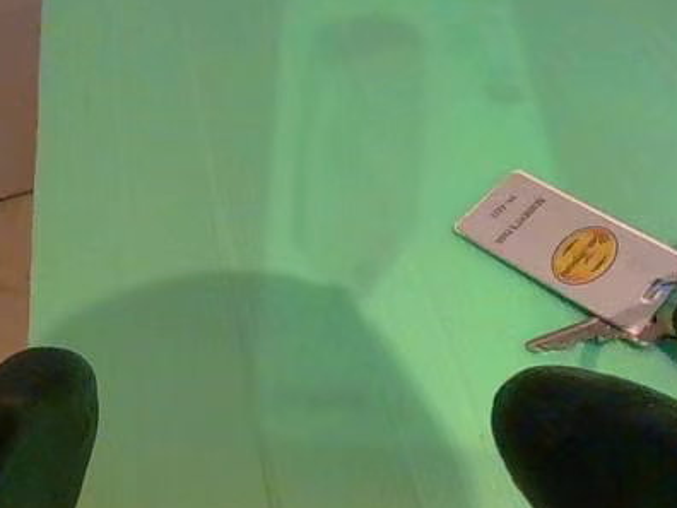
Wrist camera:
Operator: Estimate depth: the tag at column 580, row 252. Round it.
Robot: 27 cm
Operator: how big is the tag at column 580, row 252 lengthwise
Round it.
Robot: 8 cm
